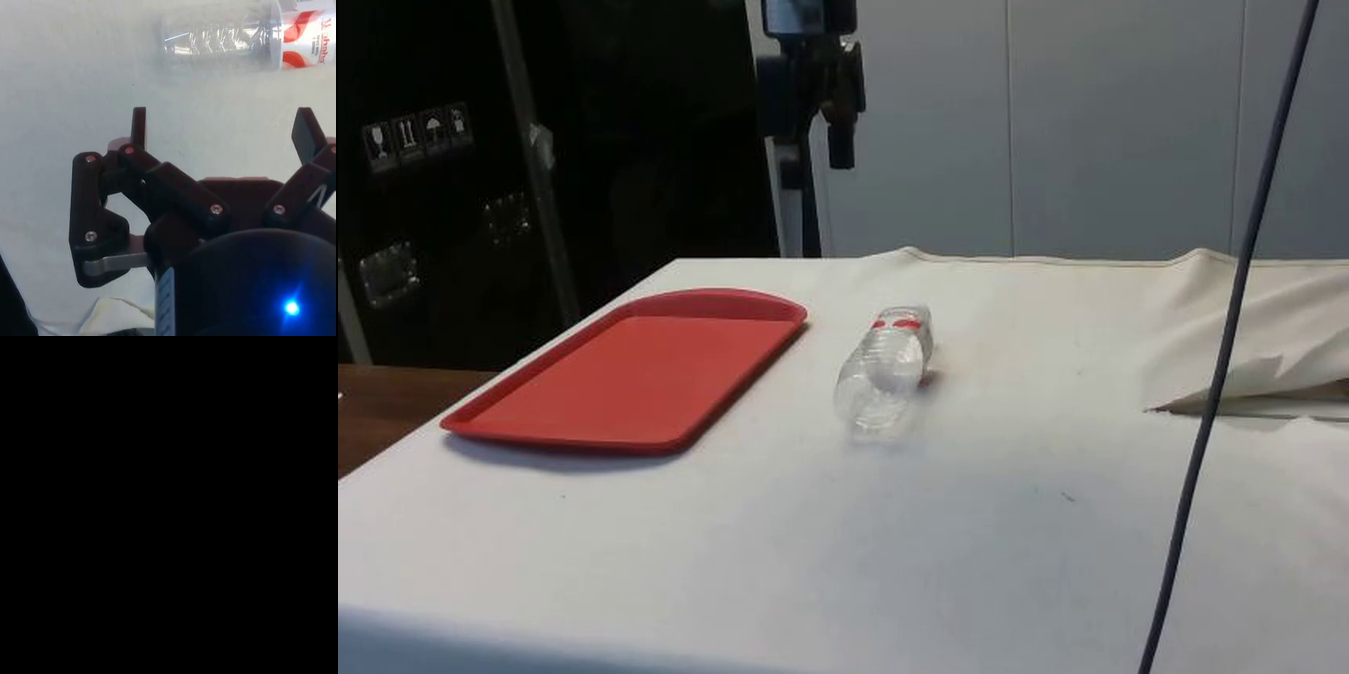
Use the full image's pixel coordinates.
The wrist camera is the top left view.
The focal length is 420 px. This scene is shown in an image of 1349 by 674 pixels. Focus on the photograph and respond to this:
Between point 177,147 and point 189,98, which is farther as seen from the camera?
point 177,147

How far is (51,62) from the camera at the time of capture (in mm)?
468

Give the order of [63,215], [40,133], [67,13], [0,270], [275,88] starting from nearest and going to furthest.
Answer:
[67,13], [275,88], [40,133], [63,215], [0,270]

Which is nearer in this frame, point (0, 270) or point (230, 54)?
point (230, 54)

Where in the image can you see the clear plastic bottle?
(273, 31)

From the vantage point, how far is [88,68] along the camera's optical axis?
18.56 inches

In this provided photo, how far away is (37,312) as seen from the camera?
766mm

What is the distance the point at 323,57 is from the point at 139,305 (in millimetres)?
526

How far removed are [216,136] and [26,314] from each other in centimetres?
51.2

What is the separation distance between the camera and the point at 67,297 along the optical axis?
735 millimetres

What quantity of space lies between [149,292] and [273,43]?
1.550 ft

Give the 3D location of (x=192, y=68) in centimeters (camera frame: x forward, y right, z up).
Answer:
(46.8, 2.6, 10.9)

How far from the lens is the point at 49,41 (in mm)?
454

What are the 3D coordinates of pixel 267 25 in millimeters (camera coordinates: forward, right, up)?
(436, 101, 144)

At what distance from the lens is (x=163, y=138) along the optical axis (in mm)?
525

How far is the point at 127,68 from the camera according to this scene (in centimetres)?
47.0

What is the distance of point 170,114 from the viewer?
0.504 meters

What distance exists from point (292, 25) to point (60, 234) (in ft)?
1.434
